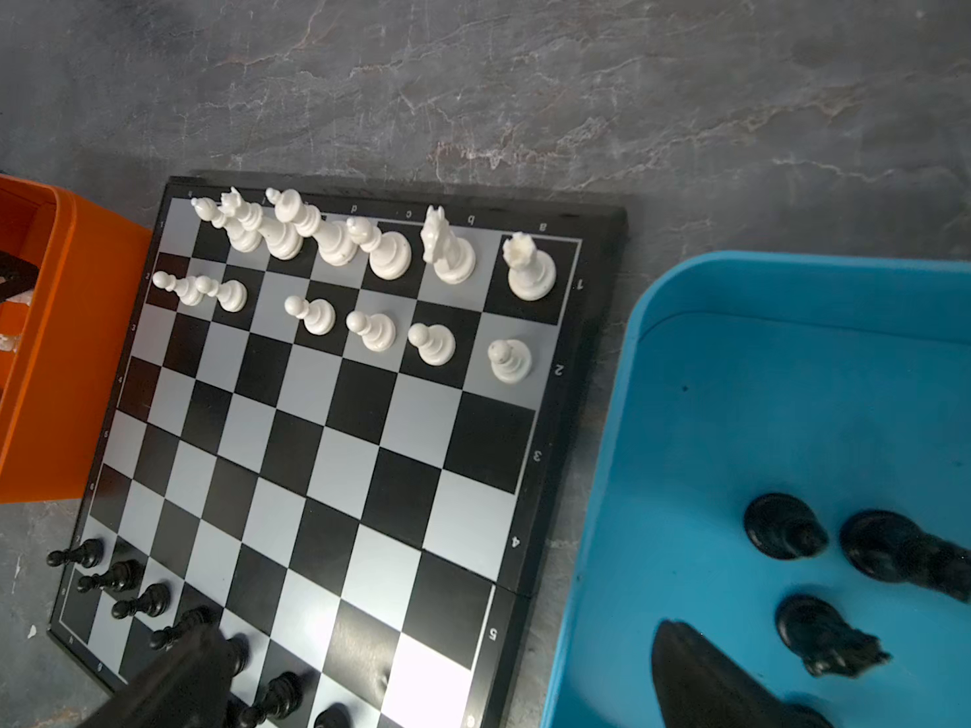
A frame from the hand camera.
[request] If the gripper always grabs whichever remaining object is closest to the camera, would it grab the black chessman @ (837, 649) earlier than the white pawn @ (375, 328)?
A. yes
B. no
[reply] A
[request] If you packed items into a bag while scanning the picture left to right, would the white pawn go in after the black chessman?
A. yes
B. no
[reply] B
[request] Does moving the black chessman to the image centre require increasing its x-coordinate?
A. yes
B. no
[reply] B
